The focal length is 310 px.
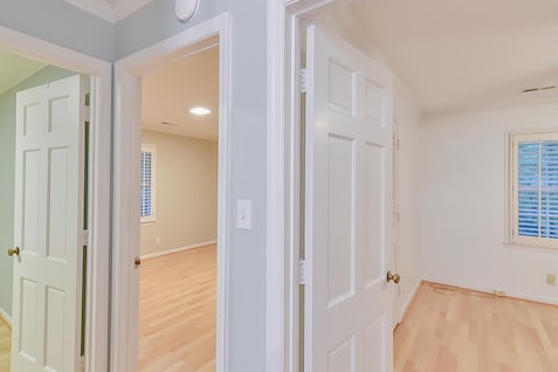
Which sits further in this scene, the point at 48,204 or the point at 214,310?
the point at 214,310

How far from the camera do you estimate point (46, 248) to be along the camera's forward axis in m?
1.82

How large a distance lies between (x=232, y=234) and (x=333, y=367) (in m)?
0.68

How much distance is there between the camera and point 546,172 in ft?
13.2

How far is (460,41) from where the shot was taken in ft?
7.32

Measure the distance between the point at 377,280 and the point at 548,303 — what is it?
368 centimetres

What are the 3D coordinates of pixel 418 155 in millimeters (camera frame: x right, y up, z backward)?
(1870, 444, -4416)

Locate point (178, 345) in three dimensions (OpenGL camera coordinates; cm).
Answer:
(-89, -138, -270)

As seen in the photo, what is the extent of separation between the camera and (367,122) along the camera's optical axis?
150cm

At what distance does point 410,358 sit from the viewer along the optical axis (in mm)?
2670

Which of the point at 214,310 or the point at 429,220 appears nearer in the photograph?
the point at 214,310

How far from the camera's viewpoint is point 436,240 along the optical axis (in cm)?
461

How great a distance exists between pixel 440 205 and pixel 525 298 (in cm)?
138

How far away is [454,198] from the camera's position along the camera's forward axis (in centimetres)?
448

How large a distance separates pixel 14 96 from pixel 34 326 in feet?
7.70

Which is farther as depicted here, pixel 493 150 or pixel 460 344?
pixel 493 150

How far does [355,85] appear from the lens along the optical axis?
142 cm

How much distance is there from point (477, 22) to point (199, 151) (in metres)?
5.71

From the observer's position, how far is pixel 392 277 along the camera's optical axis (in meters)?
1.68

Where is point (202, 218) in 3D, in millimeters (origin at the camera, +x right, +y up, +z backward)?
(-1767, -712, -6955)

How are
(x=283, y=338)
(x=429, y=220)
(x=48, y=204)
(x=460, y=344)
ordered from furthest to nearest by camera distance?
(x=429, y=220)
(x=460, y=344)
(x=48, y=204)
(x=283, y=338)

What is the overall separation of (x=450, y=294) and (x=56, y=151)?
14.9ft

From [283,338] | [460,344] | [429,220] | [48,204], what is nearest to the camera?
[283,338]
